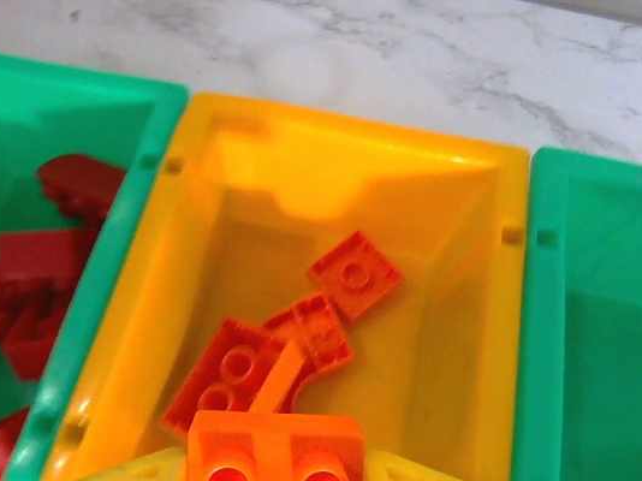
gripper aperture needed for the orange lego near x=355, y=273 (metres)? Round it. Tell me briefly. Answer: The orange lego near x=355, y=273: about 0.03 m.
Distance, the orange lego near x=355, y=273 to the yellow-orange bin near x=266, y=183 (metres)? Round it. Tell me briefly. Answer: Estimated: 0.06 m.
